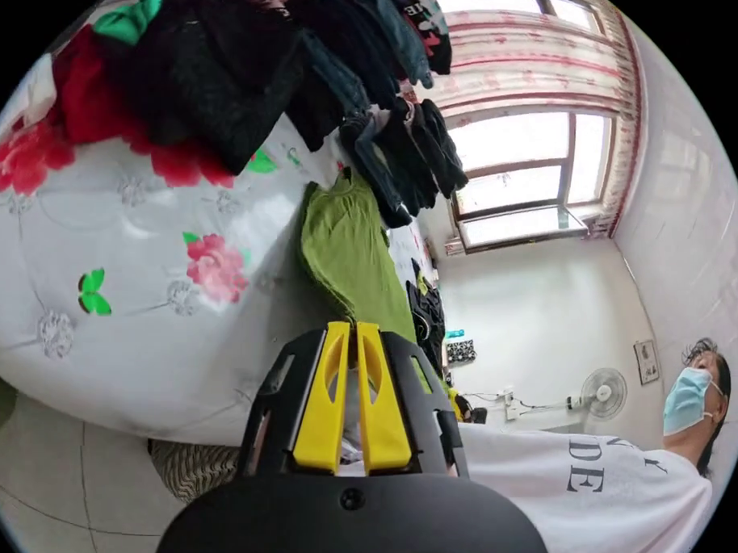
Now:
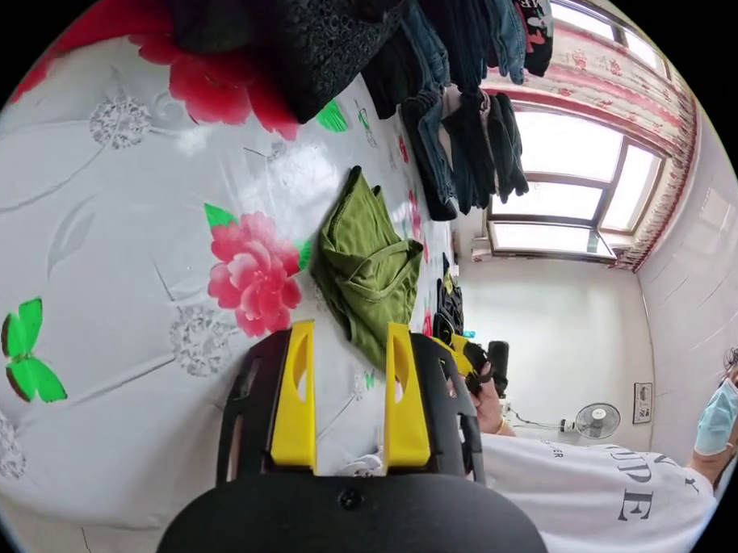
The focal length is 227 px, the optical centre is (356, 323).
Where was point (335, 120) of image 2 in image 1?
[265, 165]
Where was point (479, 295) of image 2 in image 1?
[462, 293]
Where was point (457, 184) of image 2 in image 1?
[400, 191]
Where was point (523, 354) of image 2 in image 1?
[515, 342]
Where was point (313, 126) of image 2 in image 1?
[246, 174]
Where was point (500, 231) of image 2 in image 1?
[469, 228]
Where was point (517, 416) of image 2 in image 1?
[522, 403]
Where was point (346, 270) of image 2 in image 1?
moved
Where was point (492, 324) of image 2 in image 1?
[480, 319]
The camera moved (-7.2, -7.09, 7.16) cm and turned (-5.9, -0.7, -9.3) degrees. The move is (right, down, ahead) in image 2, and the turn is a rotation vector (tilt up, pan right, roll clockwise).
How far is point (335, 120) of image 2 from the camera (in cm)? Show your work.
In image 1: (265, 165)
Lens distortion: too large to triangulate
Depth by eye ≈ 19.2 cm
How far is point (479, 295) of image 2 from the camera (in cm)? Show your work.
In image 1: (462, 293)
Lens distortion: too large to triangulate
Depth by eye ≈ 232.4 cm
